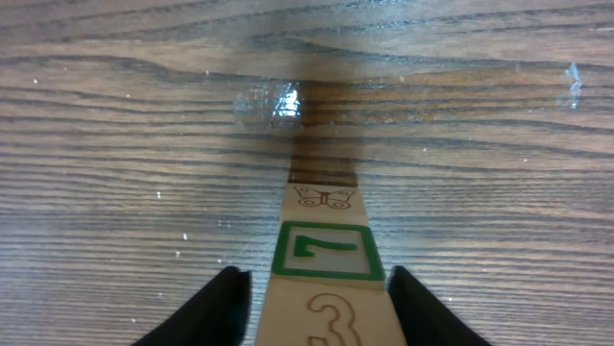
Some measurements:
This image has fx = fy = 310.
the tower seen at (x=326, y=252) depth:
8.8cm
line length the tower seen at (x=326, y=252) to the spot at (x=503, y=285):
10.8cm
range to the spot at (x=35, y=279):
15.7cm
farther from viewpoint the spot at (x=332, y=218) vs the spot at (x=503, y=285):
the spot at (x=503, y=285)
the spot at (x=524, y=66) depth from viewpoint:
11.4cm
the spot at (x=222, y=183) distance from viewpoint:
13.5cm
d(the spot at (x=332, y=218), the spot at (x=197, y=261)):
8.0cm
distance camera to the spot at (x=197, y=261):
14.9cm
